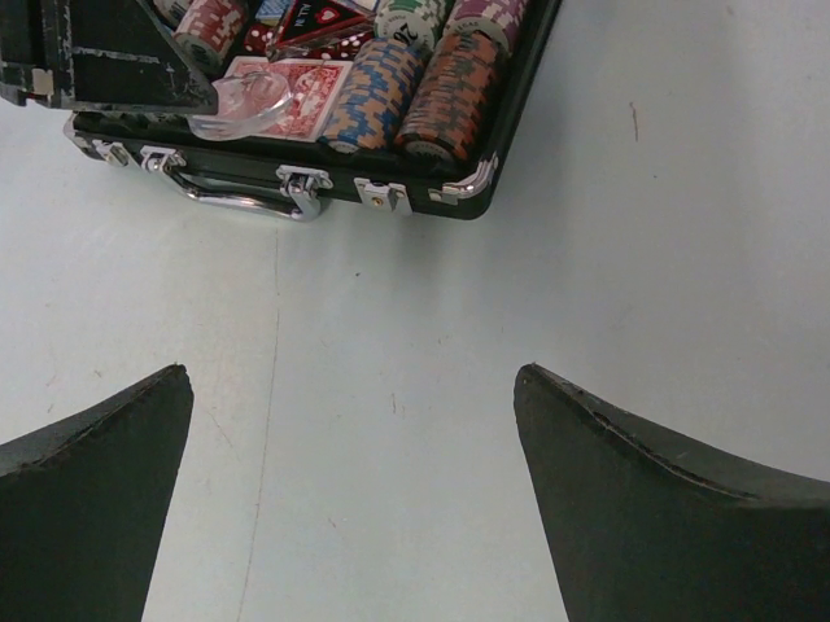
Q: Tell me how much farther the gripper must advance to line up with the silver latch at <380, 195>. (Unit: centimeters)
A: Roughly 13.9 centimeters ahead of the tips.
Q: Find the left/right offset of the silver latch at <380, 195> relative to the tips of the gripper. (Unit: centimeters)
A: From here, 1.5 centimeters to the right.
